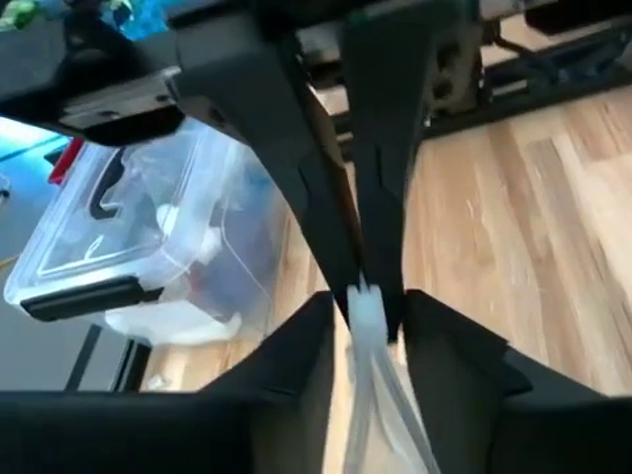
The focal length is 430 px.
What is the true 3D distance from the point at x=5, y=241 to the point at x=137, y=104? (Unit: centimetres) around 295.6 centimetres
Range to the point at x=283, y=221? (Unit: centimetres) around 49.7 centimetres
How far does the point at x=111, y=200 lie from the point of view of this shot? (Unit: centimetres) around 37.6 centimetres
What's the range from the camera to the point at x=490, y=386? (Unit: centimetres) around 6.0 centimetres
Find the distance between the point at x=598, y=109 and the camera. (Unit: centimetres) around 41.1 centimetres
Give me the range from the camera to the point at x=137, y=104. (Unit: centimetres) around 14.5 centimetres
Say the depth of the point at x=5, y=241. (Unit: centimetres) around 251.0 centimetres
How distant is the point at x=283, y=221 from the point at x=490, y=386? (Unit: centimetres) around 44.3 centimetres
